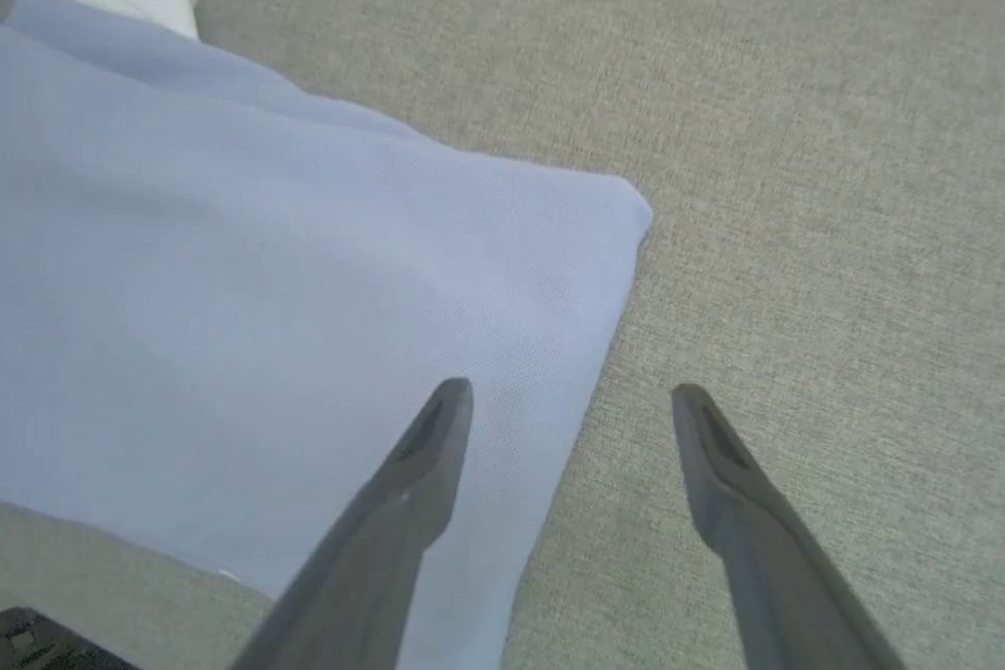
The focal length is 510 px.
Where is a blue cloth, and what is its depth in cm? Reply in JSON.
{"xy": [203, 288], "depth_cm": 15.0}
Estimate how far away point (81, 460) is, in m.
0.149
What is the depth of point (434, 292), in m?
0.149
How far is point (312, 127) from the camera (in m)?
0.159
